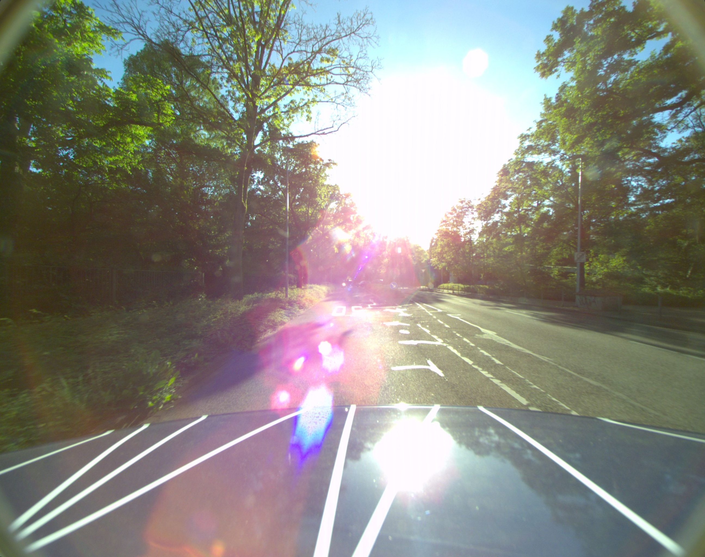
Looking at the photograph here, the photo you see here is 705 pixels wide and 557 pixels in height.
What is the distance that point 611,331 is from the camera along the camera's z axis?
8573 millimetres

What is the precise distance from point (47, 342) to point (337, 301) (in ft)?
51.5

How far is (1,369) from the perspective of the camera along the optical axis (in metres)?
2.83

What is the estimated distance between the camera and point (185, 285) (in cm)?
1198

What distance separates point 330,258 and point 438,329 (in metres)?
35.0

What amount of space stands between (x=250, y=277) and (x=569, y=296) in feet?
77.8

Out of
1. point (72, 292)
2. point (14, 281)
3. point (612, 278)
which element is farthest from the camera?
point (612, 278)

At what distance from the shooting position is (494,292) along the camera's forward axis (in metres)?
25.2

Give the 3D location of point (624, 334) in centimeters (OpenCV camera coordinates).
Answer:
(887, 174, 810)

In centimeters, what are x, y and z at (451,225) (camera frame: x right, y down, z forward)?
(1335, -771, 3393)

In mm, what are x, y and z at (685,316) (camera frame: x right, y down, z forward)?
(14936, 1590, 11166)

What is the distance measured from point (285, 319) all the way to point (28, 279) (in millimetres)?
6740

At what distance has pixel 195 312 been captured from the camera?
705cm

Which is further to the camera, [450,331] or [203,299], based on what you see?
[203,299]

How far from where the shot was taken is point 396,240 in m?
71.8

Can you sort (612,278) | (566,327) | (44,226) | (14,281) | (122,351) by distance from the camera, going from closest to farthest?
1. (122,351)
2. (14,281)
3. (566,327)
4. (44,226)
5. (612,278)

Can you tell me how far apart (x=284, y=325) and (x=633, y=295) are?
19.8 meters

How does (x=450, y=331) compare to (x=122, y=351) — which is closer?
(x=122, y=351)

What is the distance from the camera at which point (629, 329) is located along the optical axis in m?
9.15

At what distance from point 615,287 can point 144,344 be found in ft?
84.0

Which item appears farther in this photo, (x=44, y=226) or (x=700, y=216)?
(x=700, y=216)

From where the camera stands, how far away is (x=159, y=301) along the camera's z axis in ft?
33.2

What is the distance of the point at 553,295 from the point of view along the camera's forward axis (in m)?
19.0
